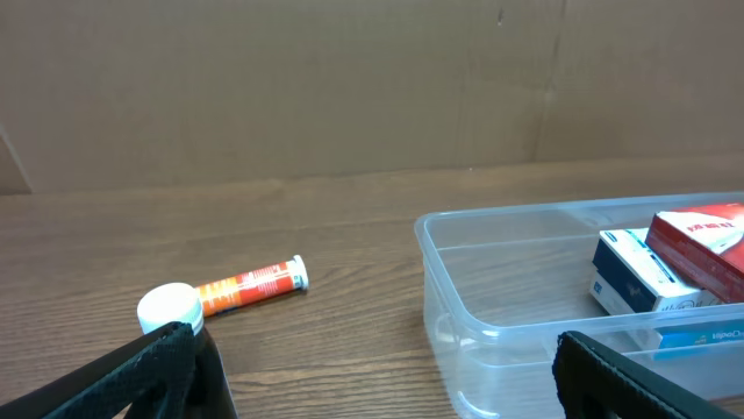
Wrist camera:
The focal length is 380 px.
Still short of the container near x=492, y=336 after the jaws advance 0.11 m straight ahead? Write 1 for yes and 0 for no.
0
What is the fingertip distance to the red box near x=695, y=234?
around 0.289 m
How far must the fingertips go to be at the bottle near x=171, y=303?
around 0.148 m
The container near x=492, y=336 is to the right of the end effector, true? Write 1 for yes and 0 for no.
1
